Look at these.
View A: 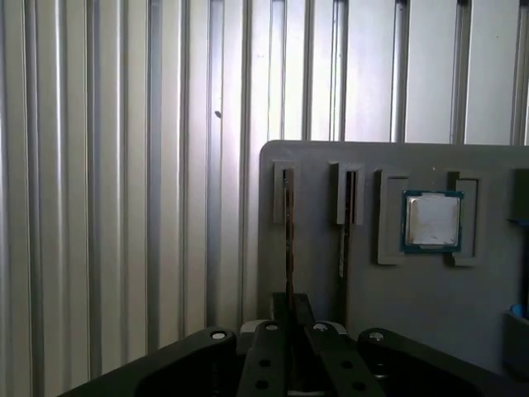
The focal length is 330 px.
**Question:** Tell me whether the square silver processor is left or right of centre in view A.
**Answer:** right

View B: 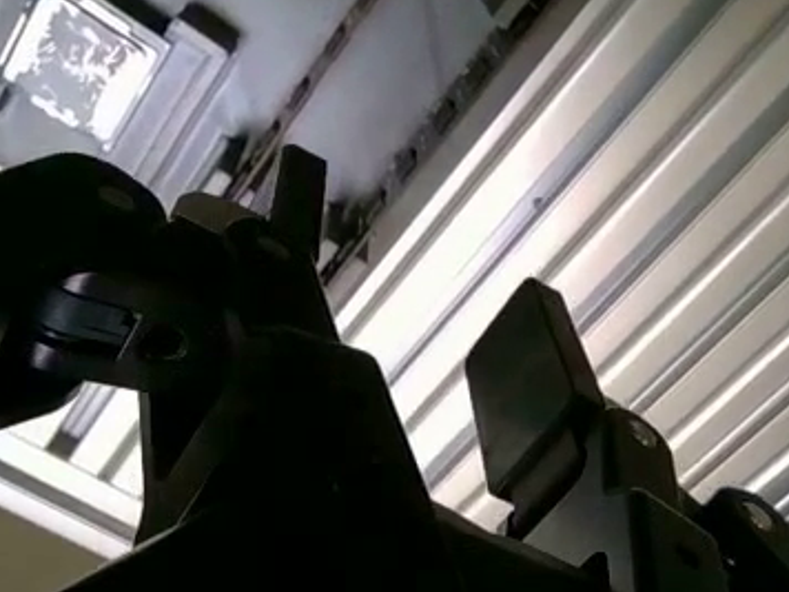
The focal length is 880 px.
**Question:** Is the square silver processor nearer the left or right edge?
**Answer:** left

